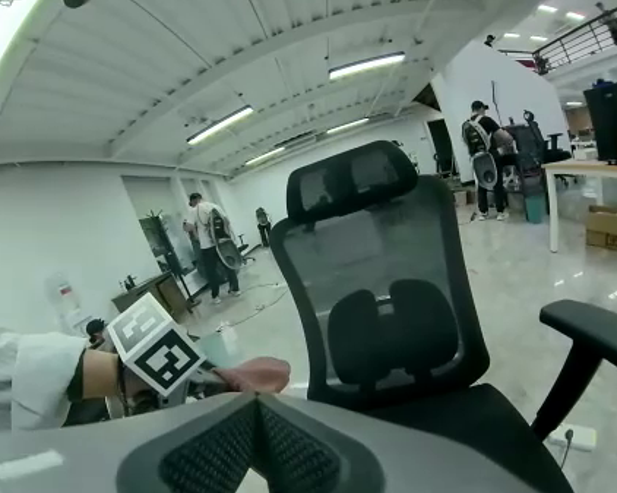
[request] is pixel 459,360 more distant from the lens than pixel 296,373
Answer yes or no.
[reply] no
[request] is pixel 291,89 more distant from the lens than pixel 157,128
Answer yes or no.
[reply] yes
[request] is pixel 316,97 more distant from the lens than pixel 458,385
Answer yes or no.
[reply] yes
